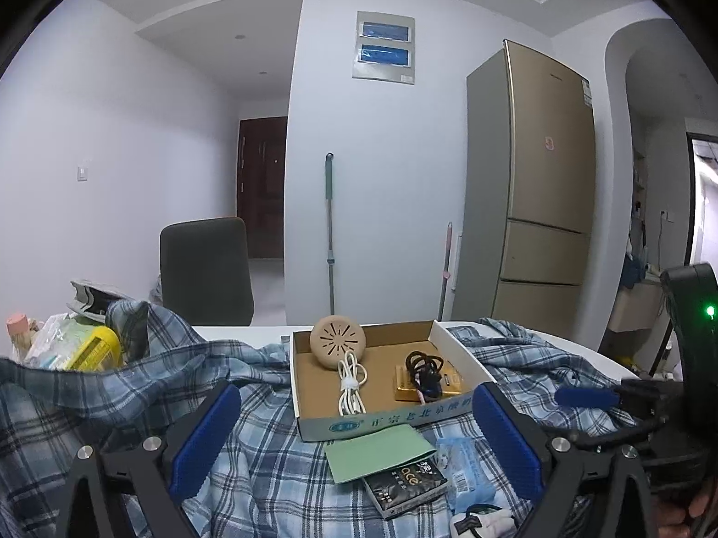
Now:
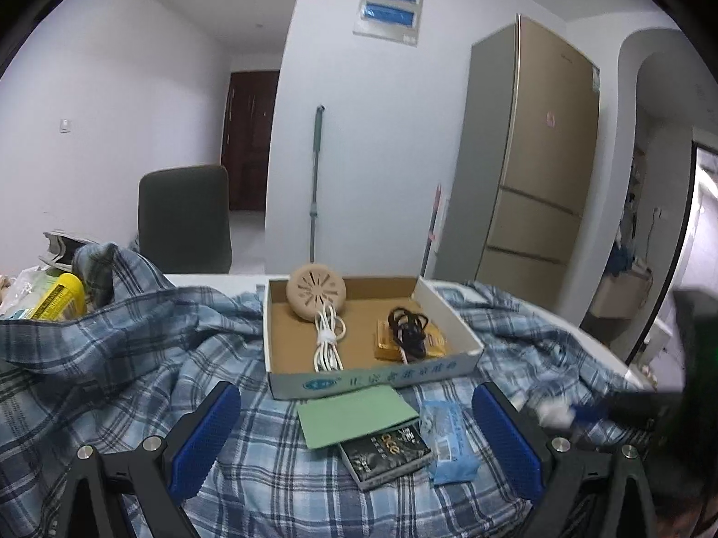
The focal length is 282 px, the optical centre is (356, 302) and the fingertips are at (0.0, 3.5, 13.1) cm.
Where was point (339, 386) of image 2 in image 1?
[362, 428]
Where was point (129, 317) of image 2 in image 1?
[165, 369]
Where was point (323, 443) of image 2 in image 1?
[348, 478]
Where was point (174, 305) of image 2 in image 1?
[206, 358]
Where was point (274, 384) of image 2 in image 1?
[302, 427]
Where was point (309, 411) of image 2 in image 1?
[335, 450]
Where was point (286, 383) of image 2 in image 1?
[313, 427]
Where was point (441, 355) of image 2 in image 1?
[457, 394]
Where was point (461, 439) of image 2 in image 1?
[476, 470]
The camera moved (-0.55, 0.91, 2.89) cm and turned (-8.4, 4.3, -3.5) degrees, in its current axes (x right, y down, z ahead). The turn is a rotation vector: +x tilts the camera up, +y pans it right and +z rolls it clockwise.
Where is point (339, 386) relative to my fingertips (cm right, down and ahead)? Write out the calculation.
Same point in image 1: (362, 428)
Lens distortion: small
Without the rotation = (362, 428) rotated by (8.4, -4.3, 3.5) degrees = (335, 381)
Disparity in y = 381 - 386 = -5 px, too small to triangulate
Depth ≈ 26.5 cm
Right of the camera ≈ -1.7 cm
Down from the camera ≈ 8.2 cm
From the fingertips = (right, down, depth) - fingertips = (-1.7, 8.2, 26.5) - (0.0, 3.5, 13.1) = (-1.7, 4.7, 13.4) cm
Between the fingers? no
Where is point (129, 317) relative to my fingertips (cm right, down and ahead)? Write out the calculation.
Same point in image 1: (165, 369)
Lens distortion: too large to triangulate
Depth ≈ 21.5 cm
Right of the camera ≈ -22.9 cm
Down from the camera ≈ 1.5 cm
From the fingertips = (right, down, depth) - fingertips = (-22.9, 1.5, 21.5) - (0.0, 3.5, 13.1) = (-22.9, -2.0, 8.4) cm
Between the fingers? no
